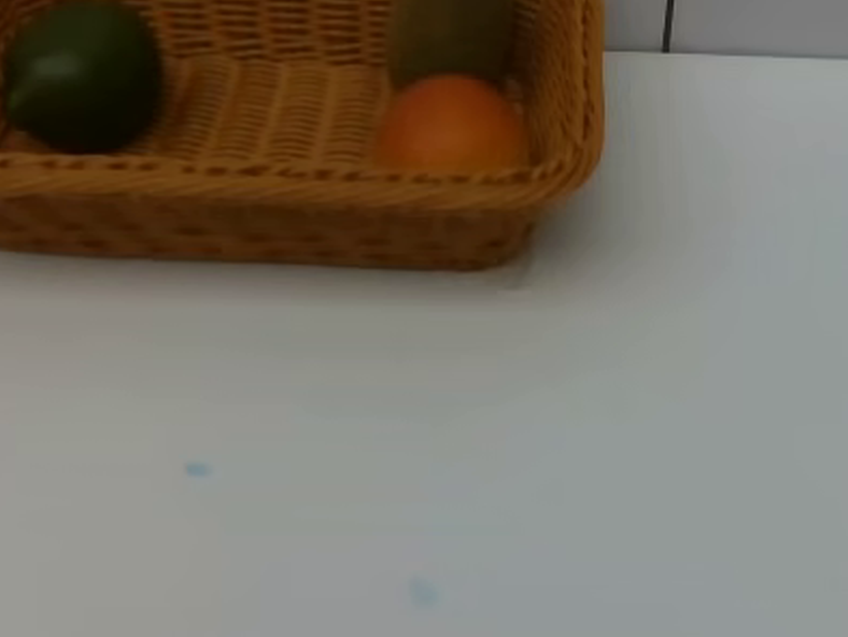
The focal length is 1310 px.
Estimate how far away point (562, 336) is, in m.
0.55
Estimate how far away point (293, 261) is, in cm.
56.3
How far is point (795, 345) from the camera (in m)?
0.55
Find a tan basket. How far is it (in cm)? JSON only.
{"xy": [252, 168], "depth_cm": 51.6}
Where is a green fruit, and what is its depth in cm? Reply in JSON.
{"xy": [85, 67], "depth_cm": 56.7}
